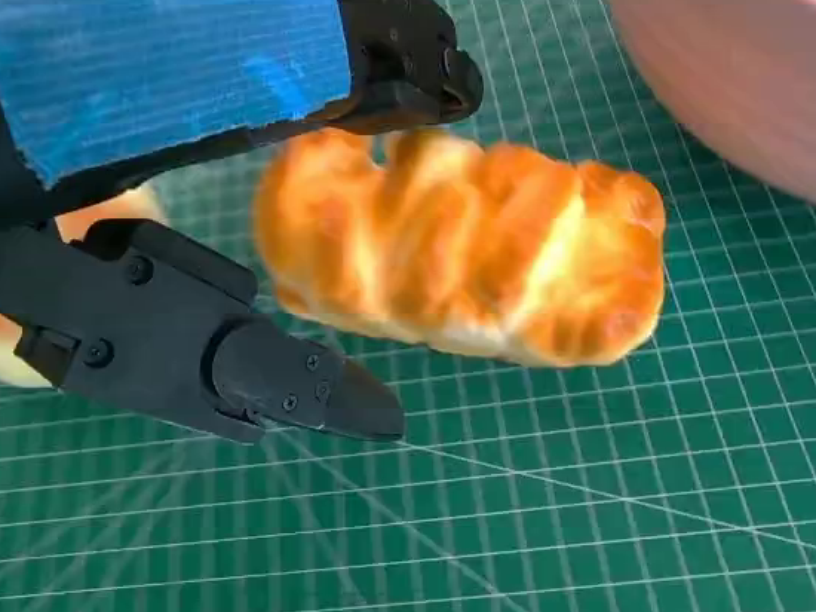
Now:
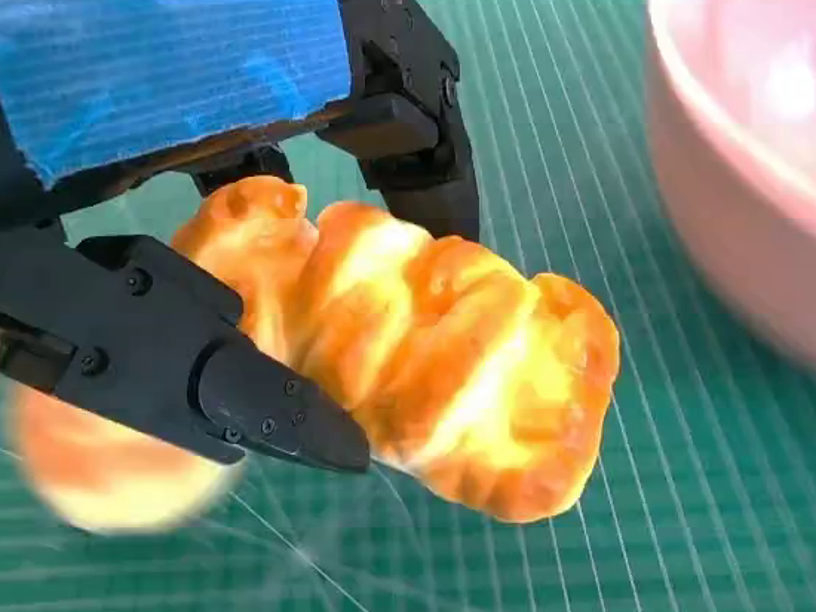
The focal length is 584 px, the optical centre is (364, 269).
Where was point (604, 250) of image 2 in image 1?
[548, 77]
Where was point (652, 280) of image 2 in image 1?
[598, 105]
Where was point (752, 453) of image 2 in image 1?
[694, 276]
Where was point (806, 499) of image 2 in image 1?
[745, 318]
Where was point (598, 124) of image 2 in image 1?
out of view
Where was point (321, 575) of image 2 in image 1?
hidden
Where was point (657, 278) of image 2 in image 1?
[605, 104]
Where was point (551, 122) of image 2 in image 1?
out of view
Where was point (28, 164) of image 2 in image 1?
on the gripper
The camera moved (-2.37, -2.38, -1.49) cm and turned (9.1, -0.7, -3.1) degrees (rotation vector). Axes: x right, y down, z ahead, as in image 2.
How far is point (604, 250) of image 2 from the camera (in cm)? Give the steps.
Match in image 1: (548, 77)
Lens distortion: small
With the camera's turn undone = (548, 77) rotated by (-9.1, 0.7, 3.1) degrees = (556, 185)
Disparity in y = 185 - 250 = -65 px
Pixels from centre = 185 - 269 = -84 px
Depth = (focal length × move down - pixels from centre × move ahead) / disparity = (584 × (-2.38) - (-84) × (-1.49)) / (-65) = (-1389.92 - 125.16) / (-65) = -1515.08 / (-65) = 23.3 cm
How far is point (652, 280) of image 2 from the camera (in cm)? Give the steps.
Match in image 1: (598, 105)
Lens distortion: small
With the camera's turn undone = (598, 105) rotated by (-9.1, 0.7, 3.1) degrees = (605, 214)
Disparity in y = 214 - 280 = -66 px
Pixels from centre = 214 - 269 = -55 px
Depth = (focal length × move down - pixels from centre × move ahead) / disparity = (584 × (-2.38) - (-55) × (-1.49)) / (-66) = (-1389.92 - 81.95) / (-66) = -1471.87 / (-66) = 22.3 cm
